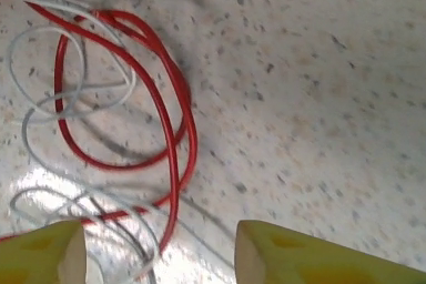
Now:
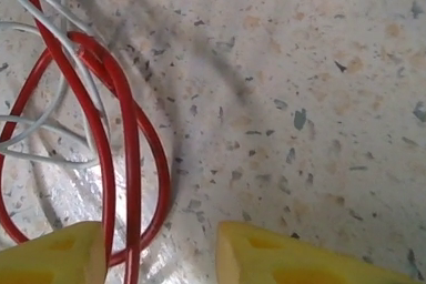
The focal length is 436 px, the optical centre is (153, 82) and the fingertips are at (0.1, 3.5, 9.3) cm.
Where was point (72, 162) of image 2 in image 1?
[112, 104]
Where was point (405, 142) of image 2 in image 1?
out of view
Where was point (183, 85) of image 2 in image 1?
[162, 16]
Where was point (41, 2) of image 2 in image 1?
[45, 8]
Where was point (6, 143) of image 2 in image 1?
[62, 112]
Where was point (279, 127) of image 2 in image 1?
[230, 9]
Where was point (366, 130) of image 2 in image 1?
out of view
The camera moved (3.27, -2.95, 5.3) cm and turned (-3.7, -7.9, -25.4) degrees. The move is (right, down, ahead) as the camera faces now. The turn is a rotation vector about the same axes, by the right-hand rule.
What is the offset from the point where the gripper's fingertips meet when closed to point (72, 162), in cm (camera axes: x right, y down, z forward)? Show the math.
Match in image 1: (112, 104)
Lens distortion: small
Corrected for the turn = (112, 104) rotated by (3.7, 7.9, 25.4) degrees = (171, 70)
Parallax in x = 171 - 72 = 99 px
Pixels from centre = 171 - 153 = 18 px
Depth = (focal length · move right - pixels from centre · move ahead) / parallax = (436 · 3.27 - 18 · 5.3) / 99 = (1425.72 - 95.4) / 99 = 1330.32 / 99 = 13.4 cm
Right of the camera = (x - centre x) · depth / focal length = (72 - 153) · 13.4 / 436 = -2.5 cm
Down from the camera = (y - centre y) · depth / focal length = (162 - 82) · 13.4 / 436 = 2.5 cm
Offset = (right, down, depth) - fingertips = (-2.5, 2.5, 13.4) - (0.1, 3.5, 9.3) = (-2.6, -1.0, 4.1) cm
If I closed now, would that point be between the fingertips? no
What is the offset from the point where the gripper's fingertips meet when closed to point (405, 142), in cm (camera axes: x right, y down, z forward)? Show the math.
Match in image 1: out of view, so can't triangulate
Estimated depth ≈ 9.8 cm
Right of the camera = (x - centre x) · depth / focal length = (405 - 153) · 9.8 / 436 = 5.7 cm
Down from the camera = (y - centre y) · depth / focal length = (142 - 82) · 9.8 / 436 = 1.3 cm
Offset = (right, down, depth) - fingertips = (5.7, 1.3, 9.8) - (0.1, 3.5, 9.3) = (5.6, -2.2, 0.5) cm
If I closed now, would that point be between the fingertips? no
